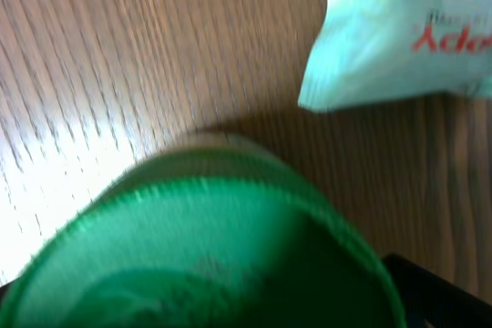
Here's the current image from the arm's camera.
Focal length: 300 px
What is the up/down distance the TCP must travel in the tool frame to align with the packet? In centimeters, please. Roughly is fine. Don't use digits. Up by seven centimetres
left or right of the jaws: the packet Right
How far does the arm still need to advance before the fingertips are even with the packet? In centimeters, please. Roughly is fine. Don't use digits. Two centimetres
